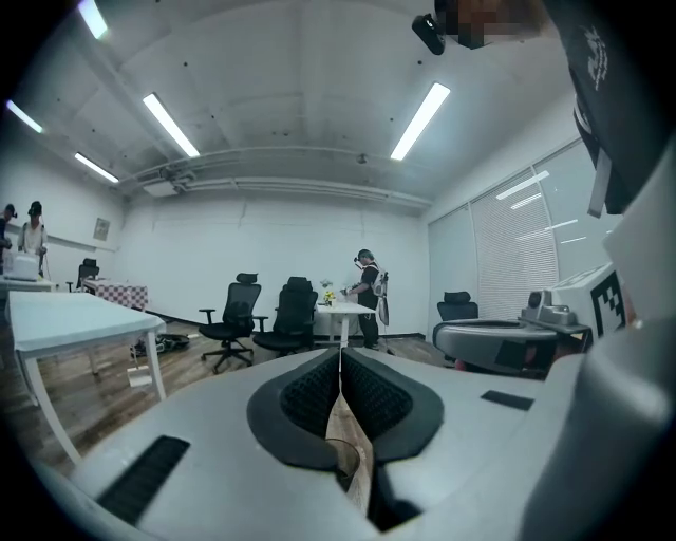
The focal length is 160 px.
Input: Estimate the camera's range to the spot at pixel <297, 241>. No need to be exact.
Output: 287 cm
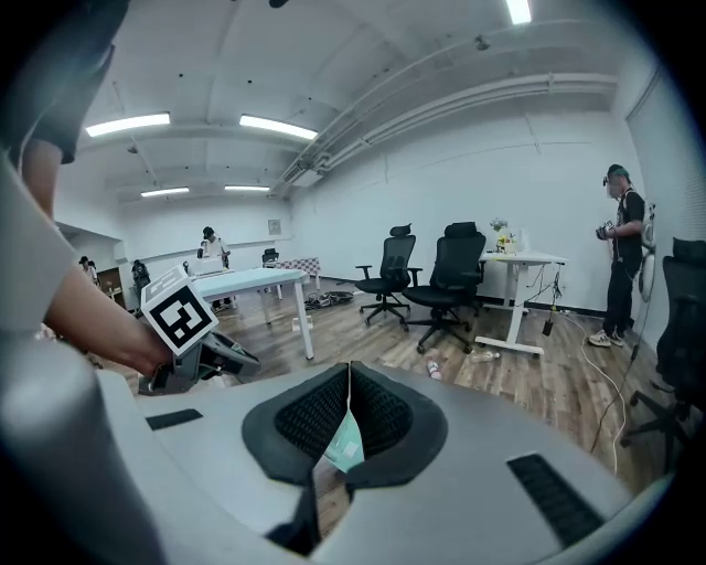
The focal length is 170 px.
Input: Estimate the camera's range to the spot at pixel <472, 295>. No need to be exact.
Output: 114 cm
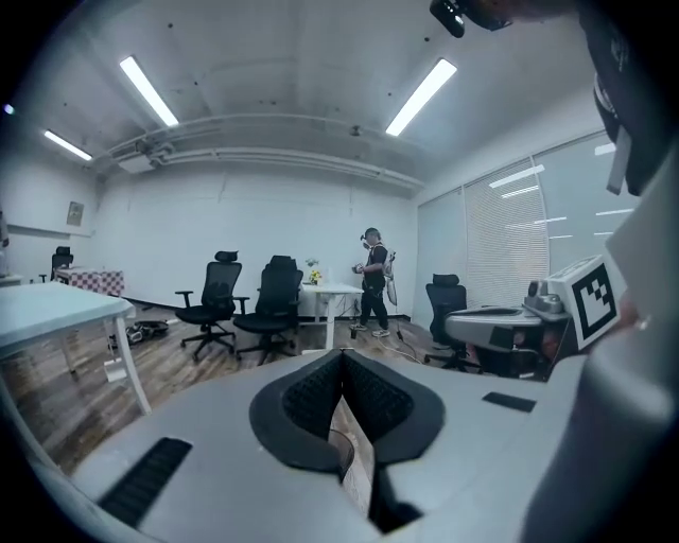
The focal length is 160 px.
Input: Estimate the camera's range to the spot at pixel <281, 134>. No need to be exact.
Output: 230 cm
